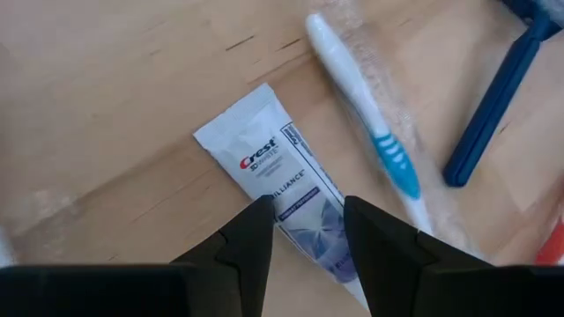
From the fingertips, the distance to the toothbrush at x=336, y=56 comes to 67 mm.
